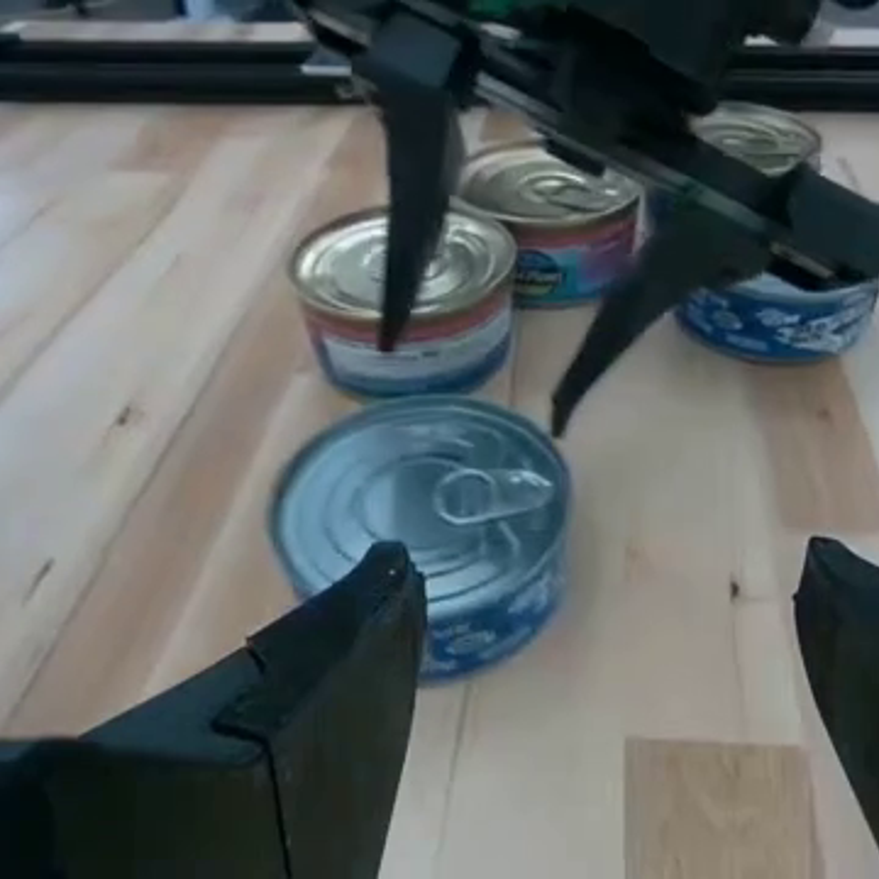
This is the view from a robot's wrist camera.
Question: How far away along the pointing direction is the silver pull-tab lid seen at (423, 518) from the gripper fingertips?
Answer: Around 10.3cm to go.

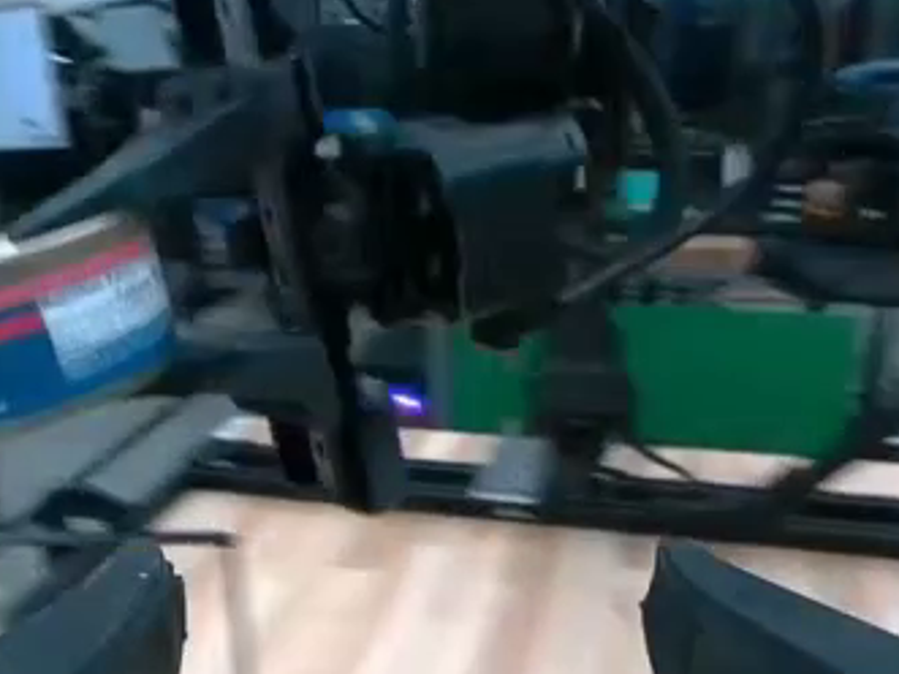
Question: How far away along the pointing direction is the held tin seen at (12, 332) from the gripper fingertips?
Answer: Around 12.2cm to go.

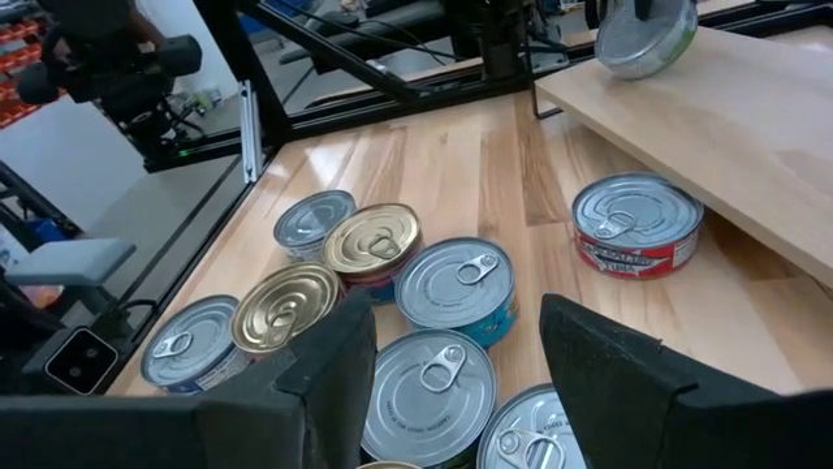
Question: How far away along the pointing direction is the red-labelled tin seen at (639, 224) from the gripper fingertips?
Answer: Around 18.3cm to go.

